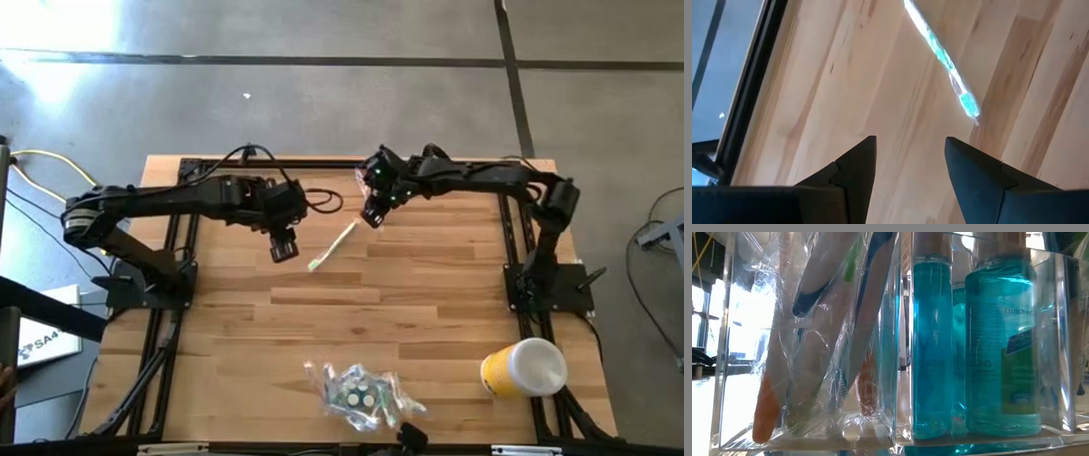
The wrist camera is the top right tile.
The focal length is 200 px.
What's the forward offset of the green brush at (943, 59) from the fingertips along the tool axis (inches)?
7 in.
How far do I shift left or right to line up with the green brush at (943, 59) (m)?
Right 0.06 m.
